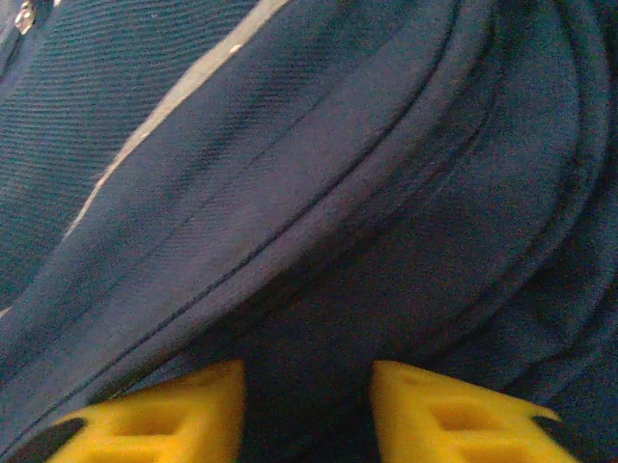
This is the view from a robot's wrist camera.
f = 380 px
**Looking at this photo, what's the depth of the point at <64, 424>, in centimeters? Leave out the unit.**
6

**Is the point at <301, 422> in excess of 5.7 centimeters from the lens?**
Yes

**The point at <418, 279>: more than 6.2 centimeters from the lens or not?**
Yes

**How far into the scene is the point at <354, 377>, counting from the camera, in centimeters? Leave out the unit.**
10

**Quick one: the point at <488, 404> nearer the lens than the point at <359, 435>?**
Yes

**How distant is the point at <418, 279> from the point at <354, 377>, in centimeters? Leave out the unit.**
3

